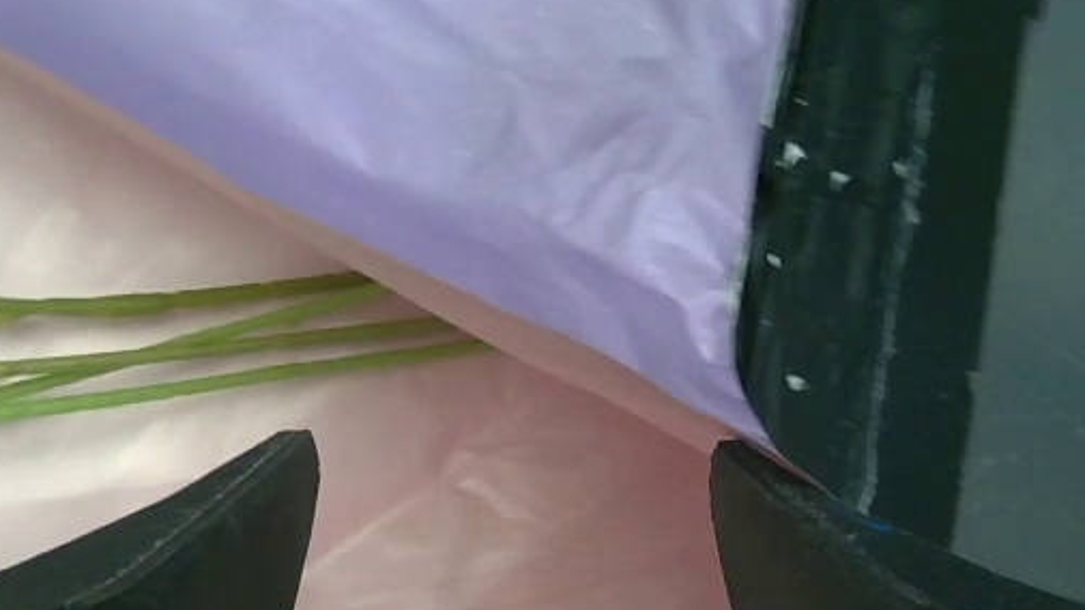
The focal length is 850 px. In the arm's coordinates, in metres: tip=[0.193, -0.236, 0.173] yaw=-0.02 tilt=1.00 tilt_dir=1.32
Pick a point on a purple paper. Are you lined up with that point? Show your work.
Purple paper: at (488, 50)
Where the gripper would land, going straight down: (368, 441)
Gap right in the picture ≈ 0.042 m
Gap up in the picture ≈ 0.145 m
Picture right, in the arm's axes = (cos(yaw), sin(yaw)) = (cos(-0.02), sin(-0.02)) = (1.000, -0.020)
Picture up, in the arm's axes = (-sin(yaw), cos(yaw)) = (0.020, 1.000)
Move = gap right · picture right + gap up · picture up = 0.042 · (1.000, -0.020) + 0.145 · (0.020, 1.000) = (0.045, 0.144) m
Target = tip + move = (0.193, -0.236) + (0.045, 0.144) = (0.238, -0.092) m
Length of the move = √(0.045² + 0.144²) = 0.151 m
Lined up (within 0.02 m)? 0.151 ≥ 0.02, so no
